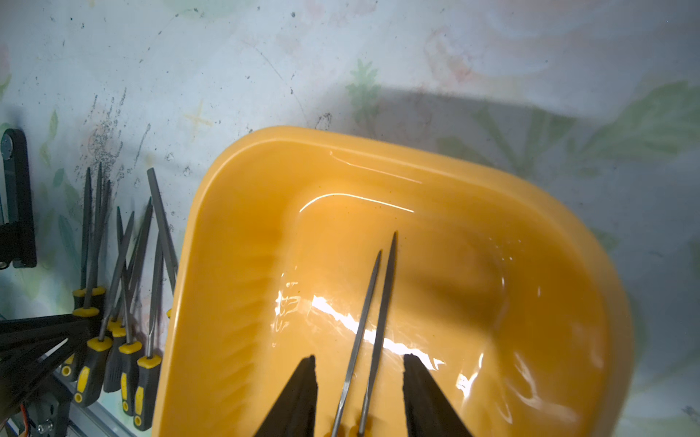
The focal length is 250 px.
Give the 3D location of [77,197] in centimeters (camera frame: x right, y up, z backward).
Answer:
(-29.0, 2.9, -25.9)

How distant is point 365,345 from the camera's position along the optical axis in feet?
0.500

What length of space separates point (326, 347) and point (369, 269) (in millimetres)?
58

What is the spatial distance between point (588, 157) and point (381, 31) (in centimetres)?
12.9

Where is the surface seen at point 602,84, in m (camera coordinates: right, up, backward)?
(0.118, 0.063, -0.116)

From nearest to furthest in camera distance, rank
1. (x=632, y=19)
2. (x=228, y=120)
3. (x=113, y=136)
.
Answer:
1. (x=632, y=19)
2. (x=228, y=120)
3. (x=113, y=136)

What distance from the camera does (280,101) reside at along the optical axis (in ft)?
0.572

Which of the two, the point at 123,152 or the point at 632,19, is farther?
the point at 123,152

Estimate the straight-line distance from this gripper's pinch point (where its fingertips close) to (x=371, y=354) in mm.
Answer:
62

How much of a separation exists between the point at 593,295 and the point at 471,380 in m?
0.084

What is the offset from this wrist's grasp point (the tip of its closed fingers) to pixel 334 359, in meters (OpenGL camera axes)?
(-0.012, -0.030, -0.065)

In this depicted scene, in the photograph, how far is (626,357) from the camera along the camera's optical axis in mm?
69

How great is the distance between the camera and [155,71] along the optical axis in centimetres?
21.5

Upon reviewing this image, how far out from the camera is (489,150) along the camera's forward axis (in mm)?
133

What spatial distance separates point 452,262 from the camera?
13.6cm

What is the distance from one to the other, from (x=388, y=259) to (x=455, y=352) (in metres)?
0.059

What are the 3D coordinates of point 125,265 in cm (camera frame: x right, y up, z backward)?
(-21.8, -3.5, -23.5)

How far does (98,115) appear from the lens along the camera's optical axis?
0.243 meters

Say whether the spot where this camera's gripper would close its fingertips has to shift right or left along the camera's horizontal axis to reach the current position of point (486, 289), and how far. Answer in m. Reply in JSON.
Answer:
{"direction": "right", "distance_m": 0.070}

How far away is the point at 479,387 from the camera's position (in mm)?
130

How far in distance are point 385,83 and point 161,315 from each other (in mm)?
258

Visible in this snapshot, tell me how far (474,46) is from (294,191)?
0.127 m

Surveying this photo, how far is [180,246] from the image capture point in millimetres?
212

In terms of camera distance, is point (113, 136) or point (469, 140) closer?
point (469, 140)

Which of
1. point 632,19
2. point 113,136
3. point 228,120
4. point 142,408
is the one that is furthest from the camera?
point 113,136

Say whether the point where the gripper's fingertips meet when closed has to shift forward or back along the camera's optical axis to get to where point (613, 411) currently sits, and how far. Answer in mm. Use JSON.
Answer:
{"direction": "back", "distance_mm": 26}

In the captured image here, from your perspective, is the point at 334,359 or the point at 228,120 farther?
the point at 228,120
